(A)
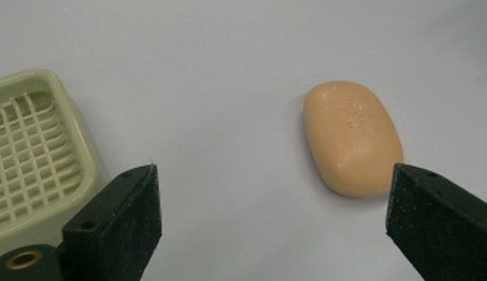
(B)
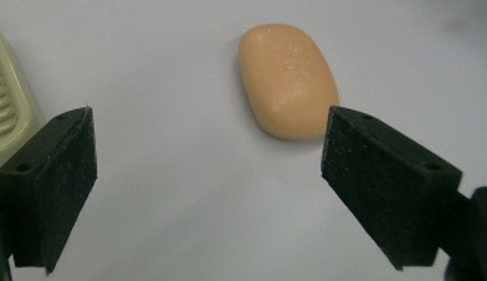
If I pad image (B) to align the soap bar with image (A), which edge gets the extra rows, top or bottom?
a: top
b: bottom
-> a
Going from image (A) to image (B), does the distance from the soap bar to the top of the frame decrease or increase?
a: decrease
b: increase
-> a
